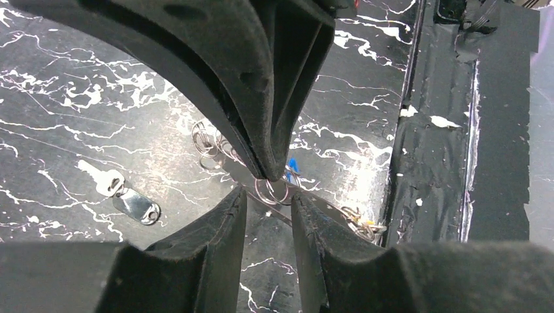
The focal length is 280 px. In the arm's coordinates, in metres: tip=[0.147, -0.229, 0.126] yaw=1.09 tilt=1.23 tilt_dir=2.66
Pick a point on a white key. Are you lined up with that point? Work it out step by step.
White key: at (108, 178)
Spot straight below the gripper: (269, 222)
Error right in the picture ~ -0.155 m
Error up in the picture ~ 0.041 m
Picture right, in the arm's axes = (cos(yaw), sin(yaw)) = (cos(1.09), sin(1.09)) = (0.462, 0.887)
Picture up, in the arm's axes = (-sin(yaw), cos(yaw)) = (-0.887, 0.462)
Move = error right * picture right + error up * picture up = -0.155 * (0.462, 0.887) + 0.041 * (-0.887, 0.462) = (-0.108, -0.119) m
Target = tip + move = (0.147, -0.229) + (-0.108, -0.119) = (0.039, -0.348) m
Length of the move = sqrt((-0.108)**2 + (-0.119)**2) = 0.161 m
Lined up (within 0.02 m)? 0.161 >= 0.02, so no
